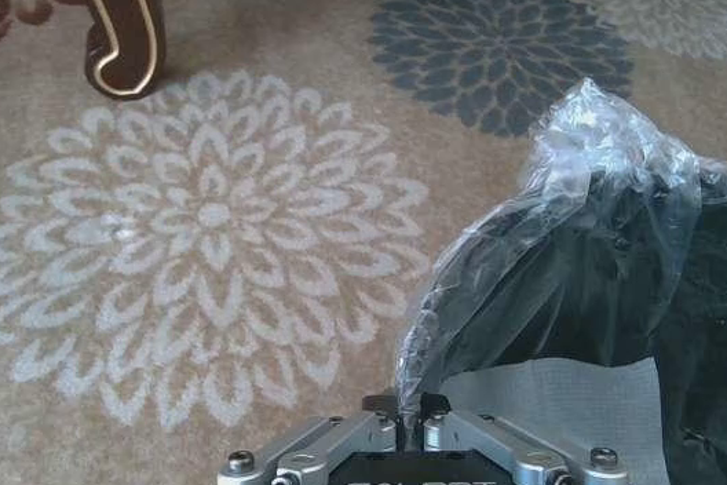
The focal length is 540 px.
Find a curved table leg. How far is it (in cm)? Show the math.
Position in the image: (119, 18)
Endpoints: (94, 21), (161, 8)
Size in the image = √((161 − 94)² + (21 − 8)²) = 68 px
Physical size ≈ 7.0 cm
Distance = focal length × physical size / size in the image = 540 × 7.0 / 68 = 55.6 cm
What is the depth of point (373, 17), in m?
0.77
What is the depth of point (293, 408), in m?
0.47
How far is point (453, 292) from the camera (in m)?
0.19
